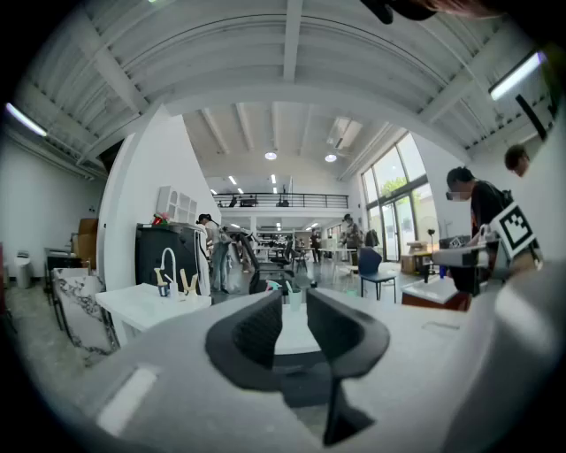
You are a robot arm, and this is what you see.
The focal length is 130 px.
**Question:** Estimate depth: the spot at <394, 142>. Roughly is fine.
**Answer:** approximately 3.6 metres

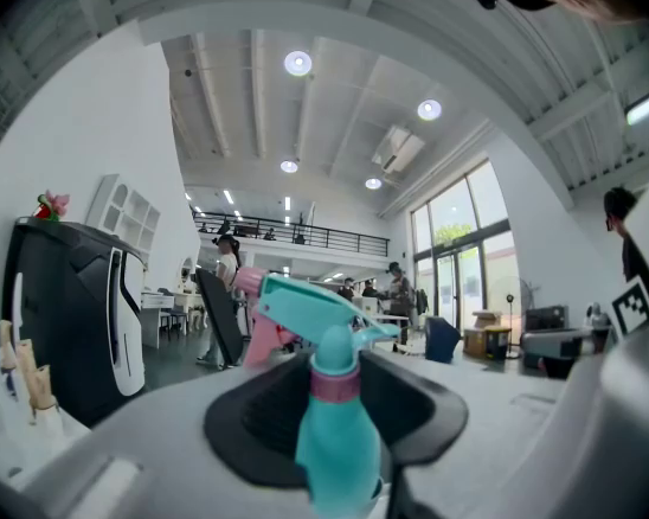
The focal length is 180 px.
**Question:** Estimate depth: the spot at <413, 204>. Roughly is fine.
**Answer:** approximately 5.4 metres

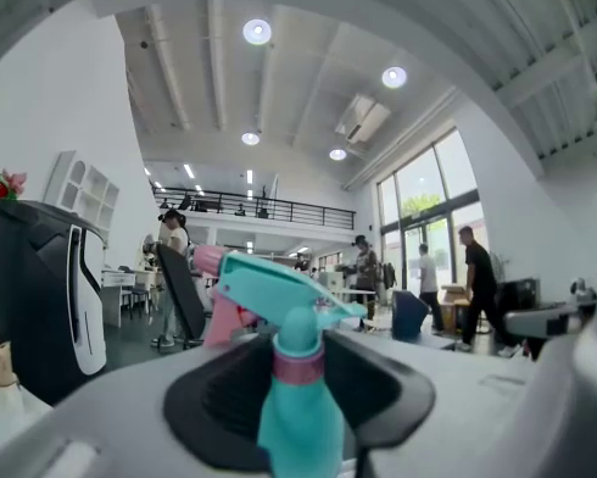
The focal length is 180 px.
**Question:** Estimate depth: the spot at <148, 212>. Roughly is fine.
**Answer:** approximately 2.8 metres

